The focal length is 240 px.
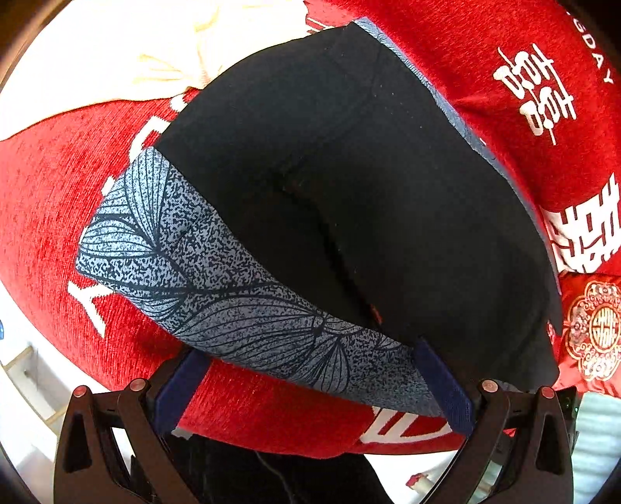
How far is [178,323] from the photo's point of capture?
8.3 cm

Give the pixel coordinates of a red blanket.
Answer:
(58, 217)

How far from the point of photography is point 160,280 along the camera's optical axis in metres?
0.079

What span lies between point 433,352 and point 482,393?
0.033 m

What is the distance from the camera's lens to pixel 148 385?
2.44 inches

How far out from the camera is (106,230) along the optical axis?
0.071 metres

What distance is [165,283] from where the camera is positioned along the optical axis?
0.263 ft

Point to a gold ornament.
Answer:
(594,330)

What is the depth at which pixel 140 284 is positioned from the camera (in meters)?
0.076

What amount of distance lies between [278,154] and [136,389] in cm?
12.0

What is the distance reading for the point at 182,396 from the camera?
73 millimetres

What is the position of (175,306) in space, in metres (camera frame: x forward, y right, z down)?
(0.082, -0.054, 0.018)

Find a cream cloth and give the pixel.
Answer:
[155,50]

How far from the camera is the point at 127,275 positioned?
7.4 cm

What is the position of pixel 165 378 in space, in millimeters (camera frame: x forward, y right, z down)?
(68, -54, 44)
